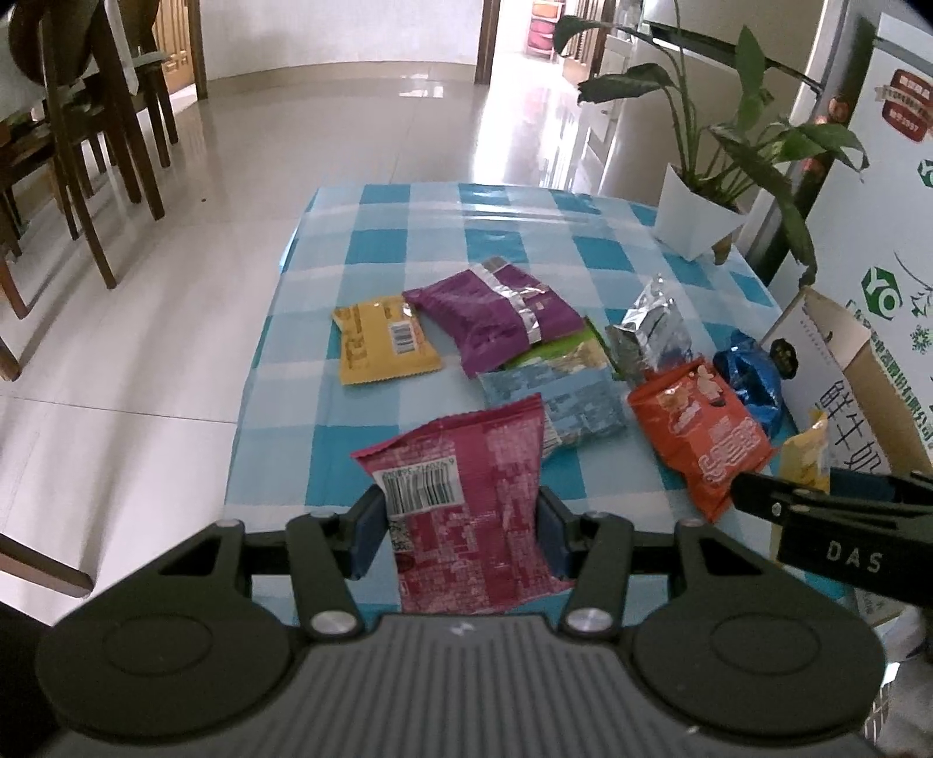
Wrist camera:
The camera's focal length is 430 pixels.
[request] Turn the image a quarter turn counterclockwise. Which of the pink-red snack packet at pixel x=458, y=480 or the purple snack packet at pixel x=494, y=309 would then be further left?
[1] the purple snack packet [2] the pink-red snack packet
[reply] [1] the purple snack packet
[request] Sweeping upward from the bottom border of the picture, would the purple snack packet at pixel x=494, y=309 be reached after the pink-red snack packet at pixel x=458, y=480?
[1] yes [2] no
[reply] [1] yes
